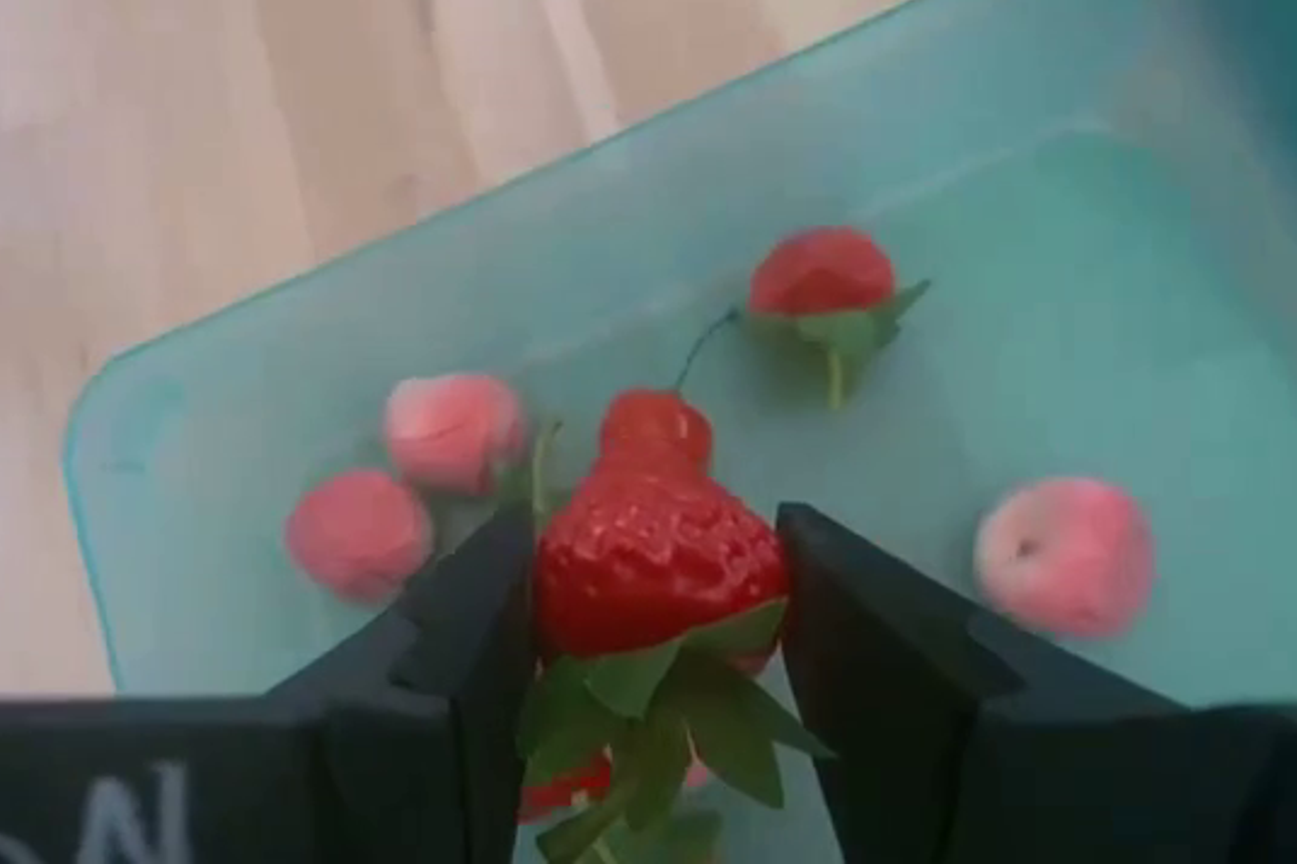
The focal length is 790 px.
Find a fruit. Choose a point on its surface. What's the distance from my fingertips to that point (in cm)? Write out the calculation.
Where the fingertips would meet: pixel (647, 560), depth ~ 10.9 cm
Fruit: pixel (1063, 550), depth ~ 15.8 cm
Ahead = object depth - fingertip depth = 15.8 - 10.9 = 4.9 cm
Right of the fingertips ~ 8.9 cm
Down from the fingertips ~ 0.7 cm
Total distance = sqrt(ahead**2 + right**2 + down**2) = sqrt(4.9**2 + 8.9**2 + 0.7**2) = 10.2 cm
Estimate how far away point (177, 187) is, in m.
0.233
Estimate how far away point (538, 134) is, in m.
0.222
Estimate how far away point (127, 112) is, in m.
0.242
